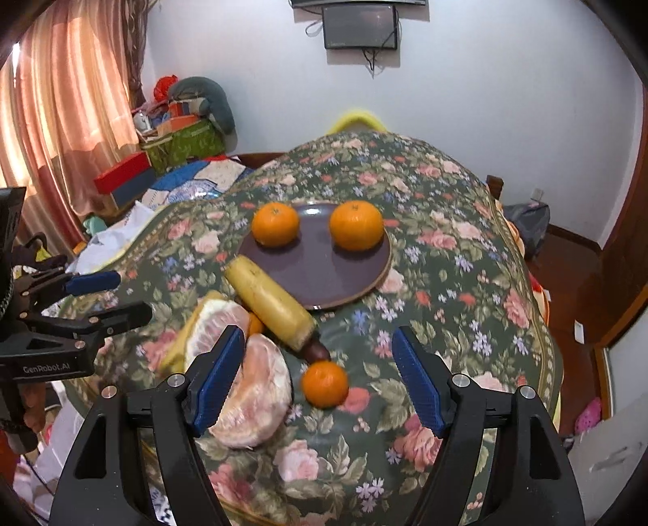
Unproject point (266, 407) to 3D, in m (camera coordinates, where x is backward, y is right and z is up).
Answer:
(-0.166, -0.038, -0.105)

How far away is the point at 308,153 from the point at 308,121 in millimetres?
965

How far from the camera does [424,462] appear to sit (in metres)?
0.140

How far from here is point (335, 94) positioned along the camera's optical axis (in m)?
1.220

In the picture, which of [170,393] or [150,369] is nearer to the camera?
[170,393]

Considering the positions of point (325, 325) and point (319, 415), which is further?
point (325, 325)

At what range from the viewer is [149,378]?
0.620 feet

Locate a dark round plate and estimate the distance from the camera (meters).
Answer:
(324, 266), 0.306 meters

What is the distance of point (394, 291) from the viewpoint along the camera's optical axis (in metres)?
0.269

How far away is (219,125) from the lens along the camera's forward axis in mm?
1439

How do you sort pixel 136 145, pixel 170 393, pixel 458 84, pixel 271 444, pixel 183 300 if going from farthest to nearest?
pixel 136 145
pixel 458 84
pixel 183 300
pixel 271 444
pixel 170 393

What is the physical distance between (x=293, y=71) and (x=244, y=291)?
154.1 centimetres

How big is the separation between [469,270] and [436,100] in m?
1.289

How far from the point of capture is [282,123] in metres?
1.444

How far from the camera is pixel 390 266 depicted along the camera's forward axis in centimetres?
29.6

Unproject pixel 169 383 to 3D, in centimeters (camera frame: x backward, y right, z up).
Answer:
(-6.6, -4.8, -3.8)

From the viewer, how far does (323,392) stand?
17.3 centimetres

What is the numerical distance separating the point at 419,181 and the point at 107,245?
0.910 m

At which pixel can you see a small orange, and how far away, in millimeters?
(325, 382), 175 millimeters
